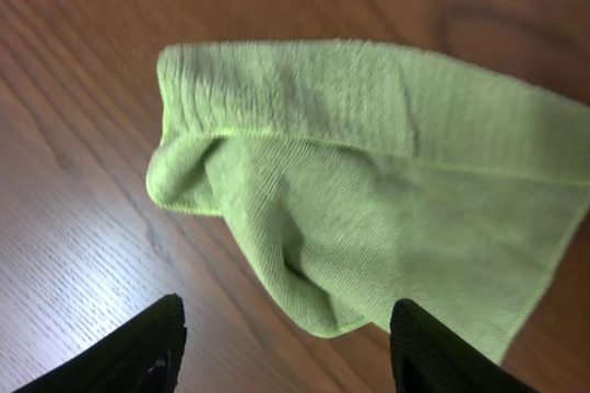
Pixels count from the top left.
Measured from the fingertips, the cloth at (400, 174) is 158 millimetres away.
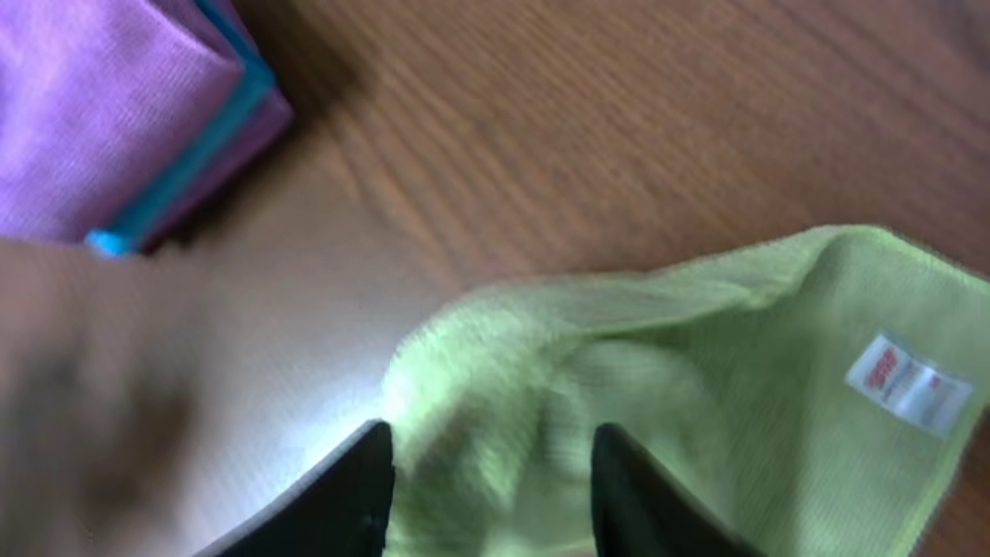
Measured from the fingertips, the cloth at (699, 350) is 127 millimetres away.
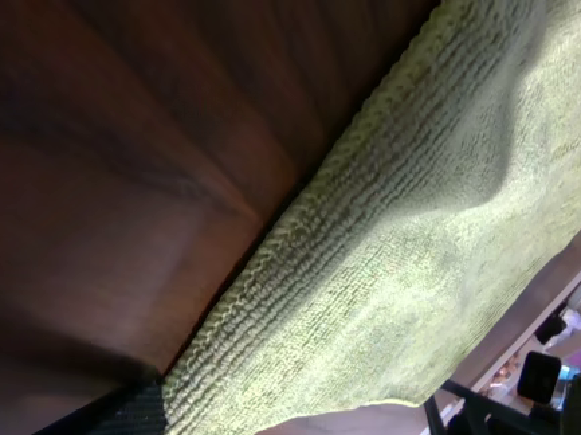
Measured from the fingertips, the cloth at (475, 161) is 77 millimetres away.
